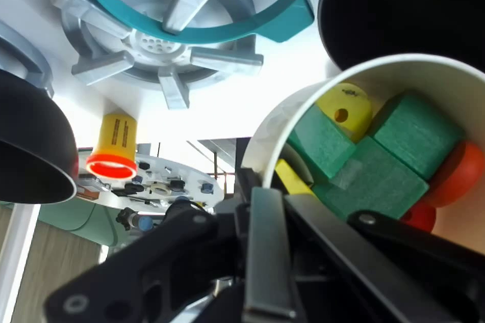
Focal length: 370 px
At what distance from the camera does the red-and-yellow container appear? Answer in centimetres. Roughly 36.1 centimetres
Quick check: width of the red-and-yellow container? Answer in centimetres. Roughly 4.0 centimetres
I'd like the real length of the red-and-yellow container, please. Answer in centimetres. Roughly 6.8 centimetres
